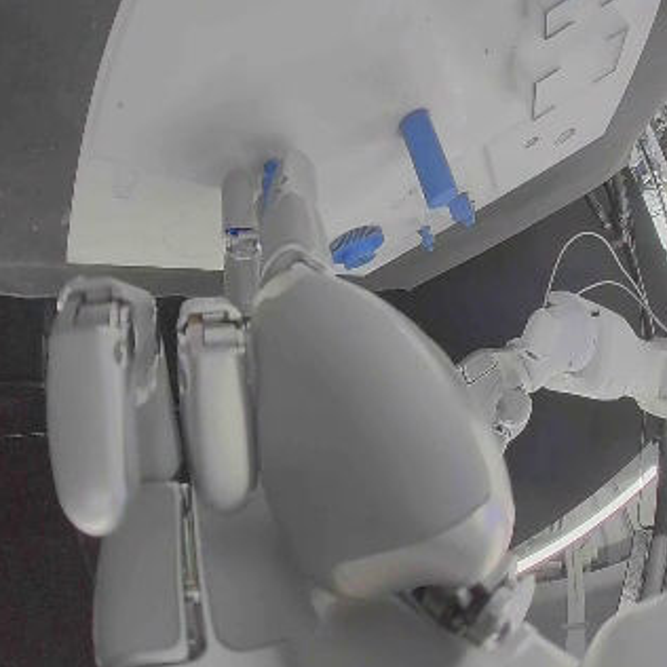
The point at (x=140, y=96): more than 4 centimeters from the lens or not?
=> yep
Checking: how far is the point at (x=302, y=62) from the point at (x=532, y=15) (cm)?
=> 12 centimeters
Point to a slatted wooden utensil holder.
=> I don't see any slatted wooden utensil holder in this image.
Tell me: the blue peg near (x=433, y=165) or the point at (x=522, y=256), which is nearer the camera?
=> the blue peg near (x=433, y=165)
